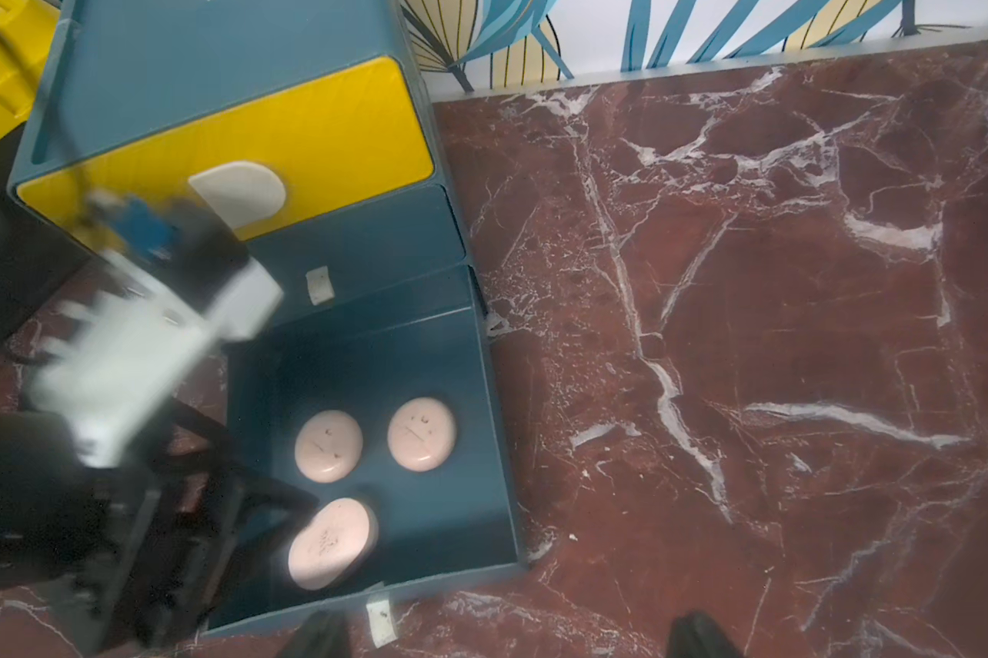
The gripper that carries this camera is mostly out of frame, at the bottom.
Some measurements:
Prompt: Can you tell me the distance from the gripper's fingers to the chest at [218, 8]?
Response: 0.320 m

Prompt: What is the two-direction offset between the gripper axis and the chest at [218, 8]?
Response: left 0.154 m, up 0.112 m

